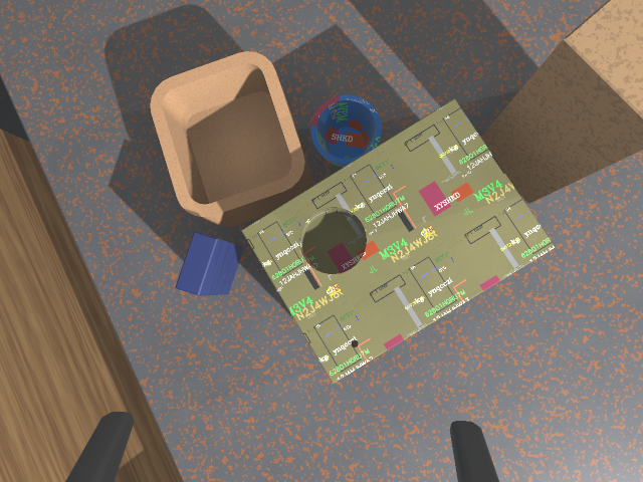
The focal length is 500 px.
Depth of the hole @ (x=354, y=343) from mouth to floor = 0.007 m
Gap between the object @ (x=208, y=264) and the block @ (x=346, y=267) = 0.015 m
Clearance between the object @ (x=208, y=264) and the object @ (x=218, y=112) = 0.010 m
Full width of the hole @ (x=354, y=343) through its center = 0.004 m
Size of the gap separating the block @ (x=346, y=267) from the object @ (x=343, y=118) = 0.005 m
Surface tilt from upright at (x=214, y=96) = 0°
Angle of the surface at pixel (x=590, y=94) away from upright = 0°
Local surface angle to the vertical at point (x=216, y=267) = 0°
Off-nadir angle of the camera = 6°
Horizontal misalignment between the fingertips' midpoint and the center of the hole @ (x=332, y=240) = 0.054 m
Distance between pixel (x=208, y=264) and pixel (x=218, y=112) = 0.129 m
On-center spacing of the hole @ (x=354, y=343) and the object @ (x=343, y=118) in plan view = 0.133 m
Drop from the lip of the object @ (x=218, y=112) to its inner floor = 0.046 m
